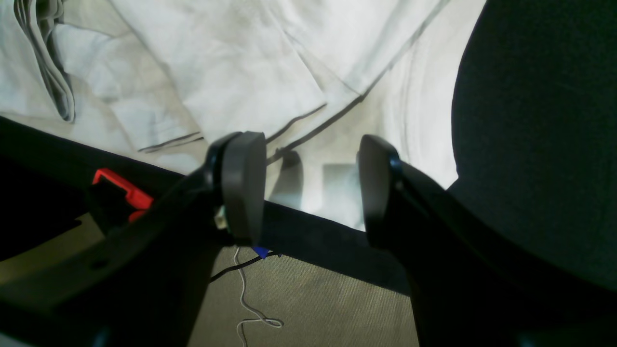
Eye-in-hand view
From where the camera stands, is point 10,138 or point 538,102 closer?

I'd say point 538,102.

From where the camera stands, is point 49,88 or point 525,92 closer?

I'd say point 525,92.

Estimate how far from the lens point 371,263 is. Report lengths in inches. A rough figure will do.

I'd estimate 8 in.

